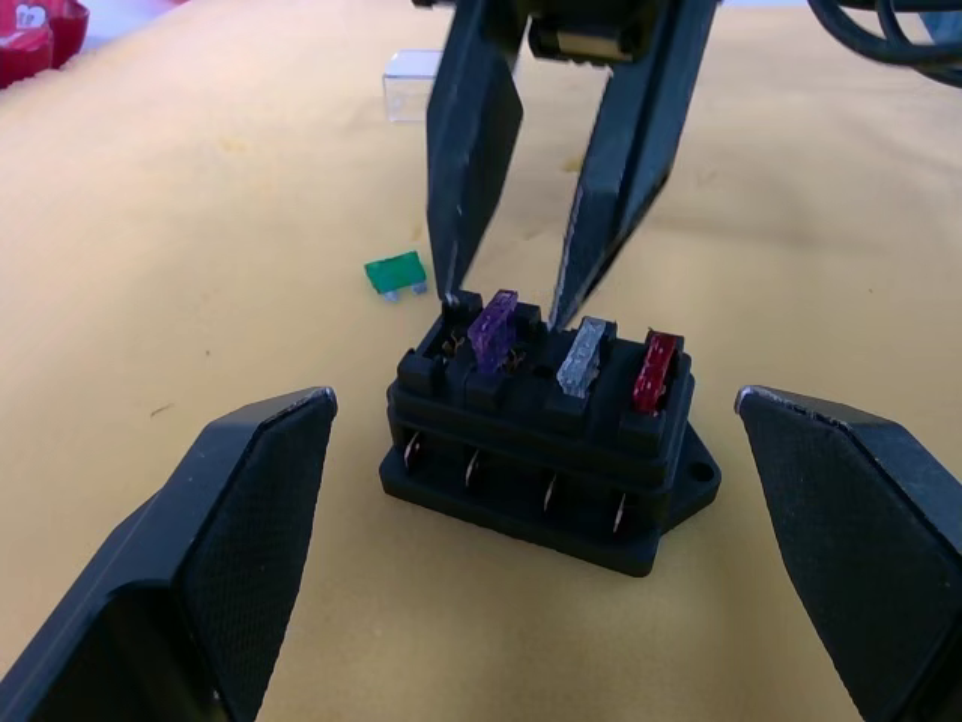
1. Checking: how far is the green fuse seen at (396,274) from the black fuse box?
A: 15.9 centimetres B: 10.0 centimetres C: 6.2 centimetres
B
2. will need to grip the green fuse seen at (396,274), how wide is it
1.3 centimetres
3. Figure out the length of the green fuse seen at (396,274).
1.8 centimetres
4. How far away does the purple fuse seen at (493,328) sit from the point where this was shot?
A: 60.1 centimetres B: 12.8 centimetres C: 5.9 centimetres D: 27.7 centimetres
B
